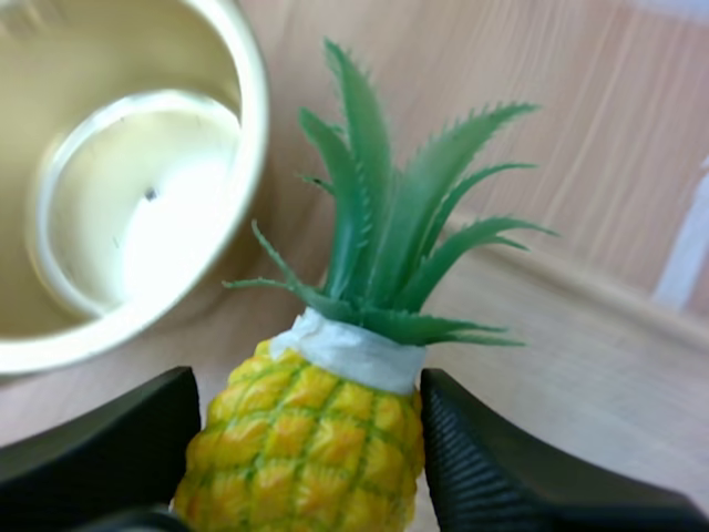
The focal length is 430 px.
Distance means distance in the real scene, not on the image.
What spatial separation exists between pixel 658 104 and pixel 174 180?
23.7 centimetres

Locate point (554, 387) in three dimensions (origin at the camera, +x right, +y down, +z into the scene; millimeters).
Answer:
(78, 46, 169)

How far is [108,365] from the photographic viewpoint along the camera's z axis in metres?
0.205

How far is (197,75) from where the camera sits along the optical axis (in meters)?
0.212

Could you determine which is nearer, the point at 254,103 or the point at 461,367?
the point at 254,103

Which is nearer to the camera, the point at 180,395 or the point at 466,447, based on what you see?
the point at 466,447

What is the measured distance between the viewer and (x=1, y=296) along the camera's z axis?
18.1cm

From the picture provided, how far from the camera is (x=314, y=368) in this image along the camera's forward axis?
9.7 cm

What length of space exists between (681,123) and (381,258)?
0.596ft

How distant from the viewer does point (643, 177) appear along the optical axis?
0.628 feet

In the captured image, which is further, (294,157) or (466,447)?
(294,157)

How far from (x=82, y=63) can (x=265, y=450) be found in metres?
0.212

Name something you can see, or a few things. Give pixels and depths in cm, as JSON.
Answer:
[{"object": "pineapple", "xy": [305, 444], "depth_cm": 8.5}]

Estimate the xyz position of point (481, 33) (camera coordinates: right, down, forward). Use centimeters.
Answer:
(6.4, -12.2, 21.8)

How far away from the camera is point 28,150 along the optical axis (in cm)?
21.4

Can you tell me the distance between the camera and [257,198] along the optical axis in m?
0.214

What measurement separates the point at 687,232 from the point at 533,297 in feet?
0.248

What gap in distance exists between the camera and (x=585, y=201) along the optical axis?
0.632 feet
